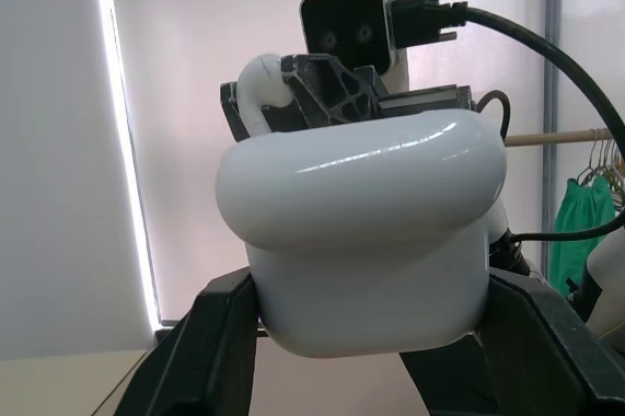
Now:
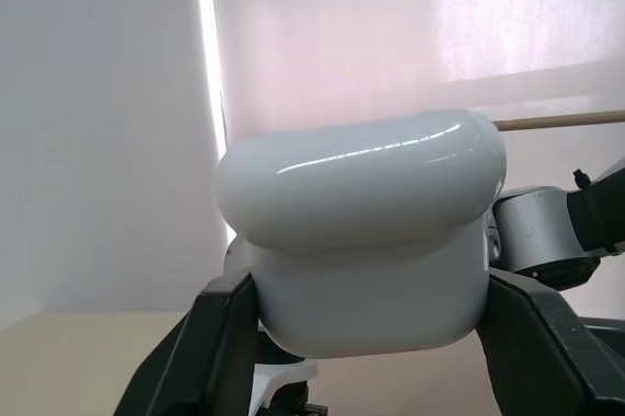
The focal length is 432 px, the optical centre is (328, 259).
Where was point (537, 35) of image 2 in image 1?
[439, 64]
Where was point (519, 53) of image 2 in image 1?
[423, 80]
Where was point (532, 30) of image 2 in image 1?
[434, 59]
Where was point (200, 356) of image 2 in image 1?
on the gripper
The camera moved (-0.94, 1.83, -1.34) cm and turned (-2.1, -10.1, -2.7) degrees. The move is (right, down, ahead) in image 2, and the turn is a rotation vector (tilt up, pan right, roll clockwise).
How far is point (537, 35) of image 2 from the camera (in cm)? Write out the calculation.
In image 1: (439, 64)
Lens distortion: small
Without the rotation = (439, 64) rotated by (2.1, 10.1, 2.7) degrees = (538, 38)
Shift in y = 38 - 35 = 3 px, too small to triangulate
Depth ≈ 97.9 cm
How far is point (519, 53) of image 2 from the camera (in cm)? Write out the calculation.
In image 1: (423, 80)
Lens distortion: small
Without the rotation = (423, 80) rotated by (2.1, 10.1, 2.7) degrees = (519, 57)
Shift in y = 57 - 53 = 4 px, too small to triangulate
Depth ≈ 99.5 cm
